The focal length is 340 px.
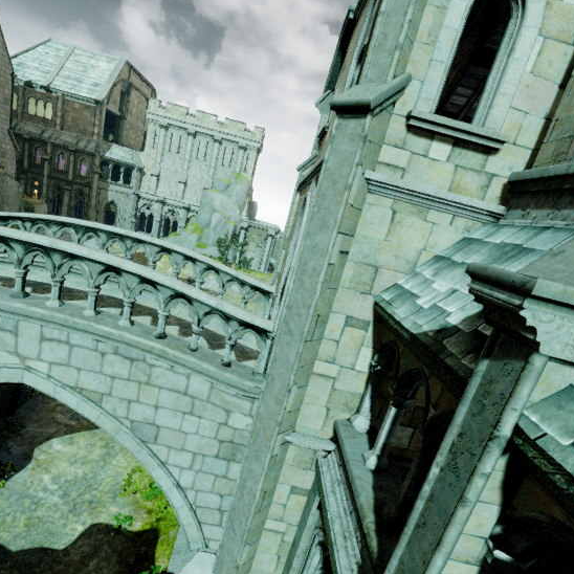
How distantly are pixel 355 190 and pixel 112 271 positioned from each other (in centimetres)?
444

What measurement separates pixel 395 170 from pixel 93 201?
4128cm

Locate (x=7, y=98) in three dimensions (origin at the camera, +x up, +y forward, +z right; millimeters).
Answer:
(17169, 29960, -25641)

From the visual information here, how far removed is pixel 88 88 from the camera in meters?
37.2

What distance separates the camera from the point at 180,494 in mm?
6720

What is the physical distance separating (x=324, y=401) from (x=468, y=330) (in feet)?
10.9

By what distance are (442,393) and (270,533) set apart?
5.39m

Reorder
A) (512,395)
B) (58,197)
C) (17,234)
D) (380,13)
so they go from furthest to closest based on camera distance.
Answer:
(58,197), (17,234), (380,13), (512,395)

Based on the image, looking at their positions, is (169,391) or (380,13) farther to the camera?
(169,391)

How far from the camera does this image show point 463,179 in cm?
541

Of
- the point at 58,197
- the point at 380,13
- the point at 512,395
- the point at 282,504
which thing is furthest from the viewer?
the point at 58,197

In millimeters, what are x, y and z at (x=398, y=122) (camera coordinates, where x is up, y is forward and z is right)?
(2445, 5189, 1642)

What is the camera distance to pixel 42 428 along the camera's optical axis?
455 inches

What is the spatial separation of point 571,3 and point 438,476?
6.41 m

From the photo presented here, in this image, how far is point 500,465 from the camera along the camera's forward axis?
8.25 feet

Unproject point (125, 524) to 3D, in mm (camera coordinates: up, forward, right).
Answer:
(-6670, 8927, -4556)

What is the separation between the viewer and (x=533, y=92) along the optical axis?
17.0 feet

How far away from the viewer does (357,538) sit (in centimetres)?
449

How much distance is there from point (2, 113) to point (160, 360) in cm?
3760

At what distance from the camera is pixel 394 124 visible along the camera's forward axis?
5193 mm

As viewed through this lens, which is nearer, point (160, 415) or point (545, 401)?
point (545, 401)

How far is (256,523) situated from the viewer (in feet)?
21.1

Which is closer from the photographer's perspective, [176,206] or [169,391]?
[169,391]
